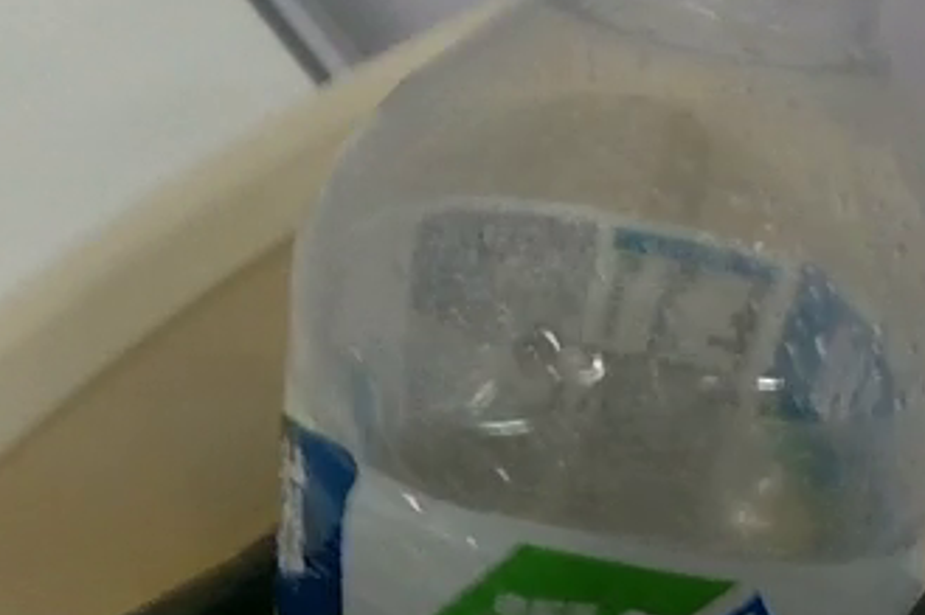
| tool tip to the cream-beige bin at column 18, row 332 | 86 mm |
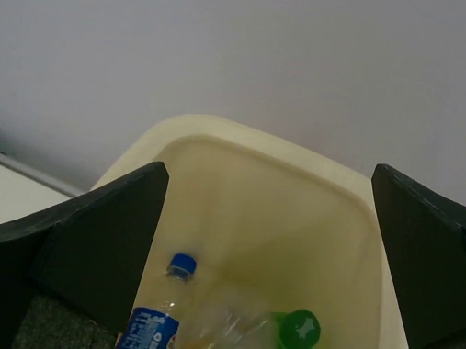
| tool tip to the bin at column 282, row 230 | 211 mm |
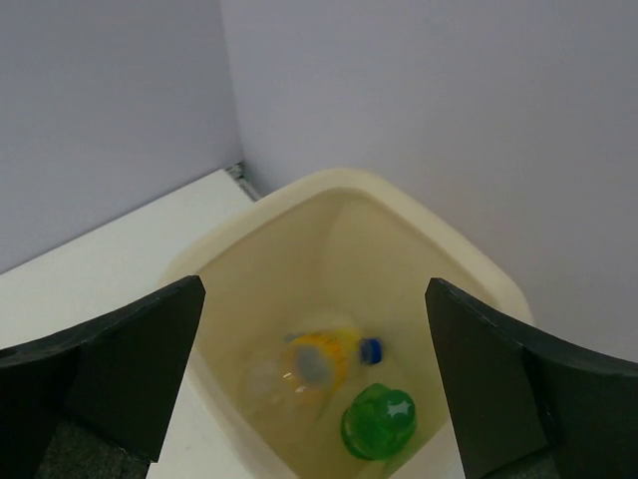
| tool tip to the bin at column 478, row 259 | 174 mm |
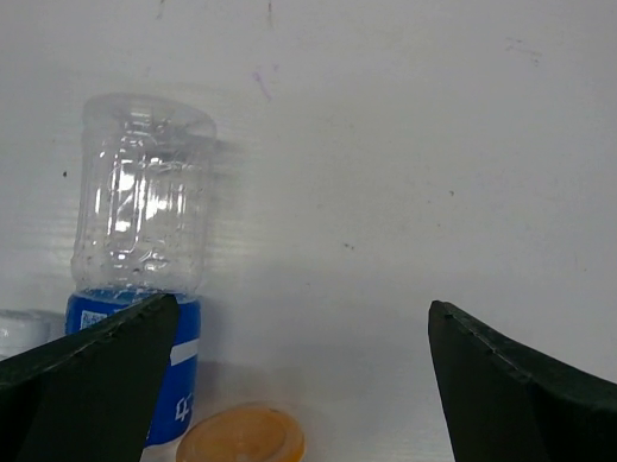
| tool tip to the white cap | 151 mm |
